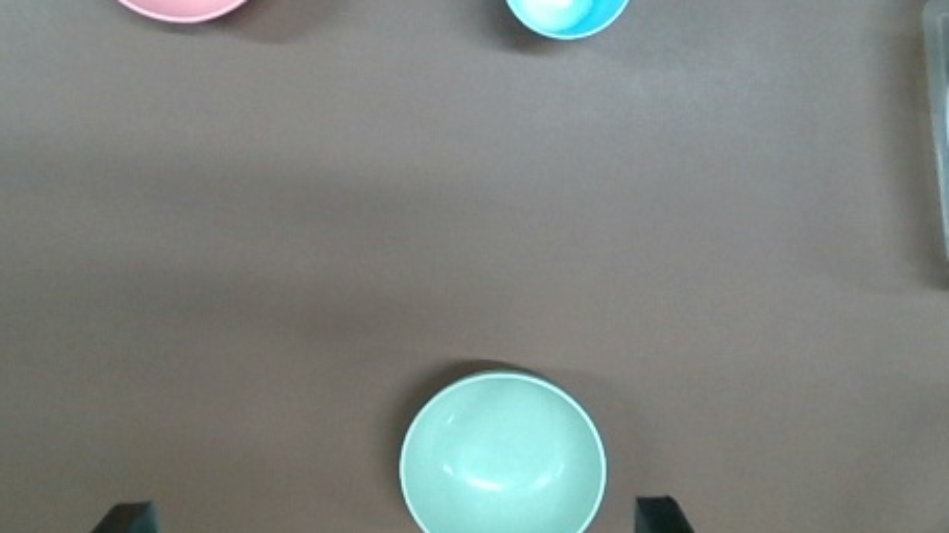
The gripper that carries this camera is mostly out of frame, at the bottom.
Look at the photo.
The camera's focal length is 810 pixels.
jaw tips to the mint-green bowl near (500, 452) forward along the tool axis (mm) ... 398
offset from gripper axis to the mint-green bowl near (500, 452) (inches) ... right: 1.9, down: 6.2
